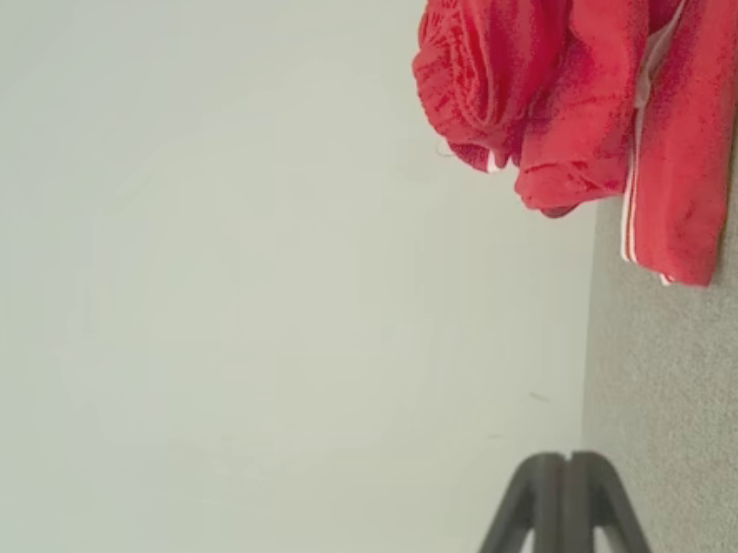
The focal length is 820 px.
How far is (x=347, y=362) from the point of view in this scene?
1.956 feet

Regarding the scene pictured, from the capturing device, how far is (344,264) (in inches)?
23.32

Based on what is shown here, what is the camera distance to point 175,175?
0.60m

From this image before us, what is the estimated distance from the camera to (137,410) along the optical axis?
2.024 feet

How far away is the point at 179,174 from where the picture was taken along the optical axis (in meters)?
0.60

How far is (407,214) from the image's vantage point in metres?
0.58

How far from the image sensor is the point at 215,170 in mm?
596

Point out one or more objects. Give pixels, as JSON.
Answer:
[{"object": "garment", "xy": [595, 27]}]

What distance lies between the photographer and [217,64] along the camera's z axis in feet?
1.93
